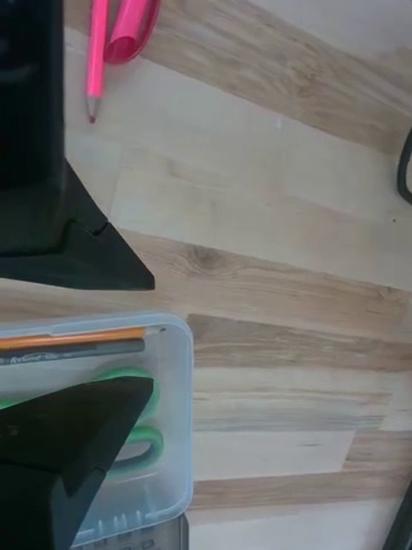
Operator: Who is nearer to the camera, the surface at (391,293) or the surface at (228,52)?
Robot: surface at (228,52)
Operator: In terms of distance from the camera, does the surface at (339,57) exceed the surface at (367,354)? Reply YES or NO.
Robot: NO.
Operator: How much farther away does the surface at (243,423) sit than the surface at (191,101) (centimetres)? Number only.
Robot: 6.6
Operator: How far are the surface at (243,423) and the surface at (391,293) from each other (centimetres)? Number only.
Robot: 15.8
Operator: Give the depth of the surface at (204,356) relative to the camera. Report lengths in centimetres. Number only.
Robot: 25.0
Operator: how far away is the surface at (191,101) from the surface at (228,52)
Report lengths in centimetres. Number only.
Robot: 3.3
